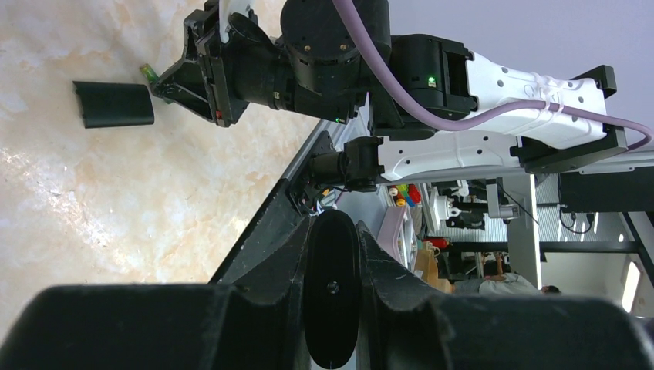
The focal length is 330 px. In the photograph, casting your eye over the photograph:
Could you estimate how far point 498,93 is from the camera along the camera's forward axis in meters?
0.294

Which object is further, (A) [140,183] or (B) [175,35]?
(B) [175,35]

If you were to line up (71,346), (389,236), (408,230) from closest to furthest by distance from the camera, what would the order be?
(71,346) → (389,236) → (408,230)

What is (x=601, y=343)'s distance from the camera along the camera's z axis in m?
0.032

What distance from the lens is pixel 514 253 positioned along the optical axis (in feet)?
3.491

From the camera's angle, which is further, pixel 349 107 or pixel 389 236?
pixel 389 236

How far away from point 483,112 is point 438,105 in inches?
2.29

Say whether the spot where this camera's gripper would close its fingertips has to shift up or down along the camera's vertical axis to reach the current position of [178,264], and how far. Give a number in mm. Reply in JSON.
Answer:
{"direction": "down", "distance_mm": 66}

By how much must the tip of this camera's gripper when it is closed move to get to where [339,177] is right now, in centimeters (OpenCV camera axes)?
(1.3, -3.2, 43.2)

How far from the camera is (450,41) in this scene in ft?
0.922

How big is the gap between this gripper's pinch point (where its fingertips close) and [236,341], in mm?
106

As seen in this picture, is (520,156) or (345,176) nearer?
(520,156)

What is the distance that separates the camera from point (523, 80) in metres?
0.308

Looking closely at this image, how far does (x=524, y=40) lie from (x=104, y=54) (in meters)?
0.718

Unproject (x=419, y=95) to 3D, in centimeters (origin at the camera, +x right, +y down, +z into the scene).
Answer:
(6.7, -6.9, 25.7)

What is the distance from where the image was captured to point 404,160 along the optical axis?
506 millimetres

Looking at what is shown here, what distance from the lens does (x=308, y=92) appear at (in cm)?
27.2

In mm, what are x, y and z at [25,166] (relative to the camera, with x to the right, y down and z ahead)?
(-228, -14, 245)

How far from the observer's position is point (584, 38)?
0.634m

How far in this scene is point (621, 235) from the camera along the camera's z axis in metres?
4.308

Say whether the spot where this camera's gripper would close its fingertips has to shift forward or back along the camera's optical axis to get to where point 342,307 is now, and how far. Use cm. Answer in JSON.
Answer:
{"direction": "back", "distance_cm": 5.6}

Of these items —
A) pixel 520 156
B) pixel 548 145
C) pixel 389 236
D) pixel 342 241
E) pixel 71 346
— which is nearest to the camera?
pixel 71 346

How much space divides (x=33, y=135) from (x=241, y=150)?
9.24 inches

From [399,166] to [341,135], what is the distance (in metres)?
0.280

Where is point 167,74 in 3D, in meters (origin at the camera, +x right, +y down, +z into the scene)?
(-0.158, -0.106, 0.317)

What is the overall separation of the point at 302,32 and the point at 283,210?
1.194 feet

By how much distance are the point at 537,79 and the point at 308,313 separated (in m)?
0.331
